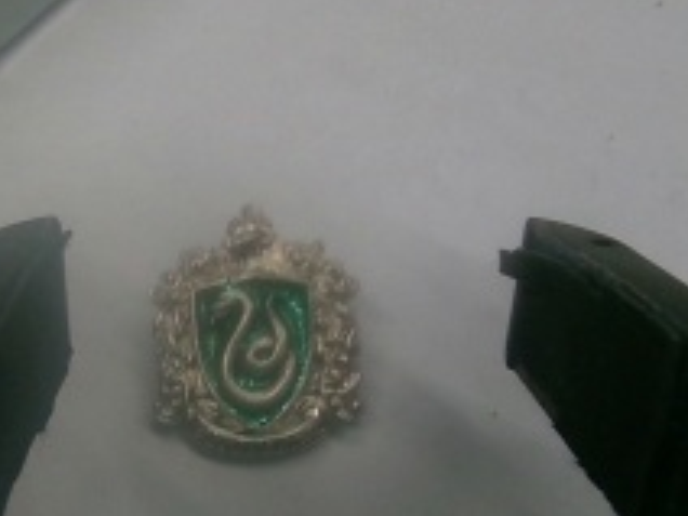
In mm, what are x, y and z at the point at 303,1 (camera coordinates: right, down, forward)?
(-10, -62, 169)

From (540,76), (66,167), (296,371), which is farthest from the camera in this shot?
(540,76)

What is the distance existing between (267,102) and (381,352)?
0.061m

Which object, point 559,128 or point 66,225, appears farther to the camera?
point 559,128

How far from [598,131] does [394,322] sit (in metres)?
0.065

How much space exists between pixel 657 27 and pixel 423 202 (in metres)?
0.078

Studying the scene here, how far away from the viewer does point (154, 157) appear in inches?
5.54

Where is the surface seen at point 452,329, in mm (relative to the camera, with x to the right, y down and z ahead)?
(18, 12, 128)

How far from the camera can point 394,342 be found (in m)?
0.126

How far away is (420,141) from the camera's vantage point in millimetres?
150

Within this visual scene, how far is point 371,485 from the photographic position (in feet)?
0.370

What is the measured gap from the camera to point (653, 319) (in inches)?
2.93

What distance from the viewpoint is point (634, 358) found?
7.7 cm

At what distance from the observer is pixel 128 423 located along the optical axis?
11.2 centimetres

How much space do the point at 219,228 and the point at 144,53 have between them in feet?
0.170

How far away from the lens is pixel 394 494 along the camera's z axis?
11.3cm

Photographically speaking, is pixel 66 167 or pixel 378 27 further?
pixel 378 27

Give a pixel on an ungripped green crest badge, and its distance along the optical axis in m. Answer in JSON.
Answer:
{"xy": [254, 335], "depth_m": 0.117}
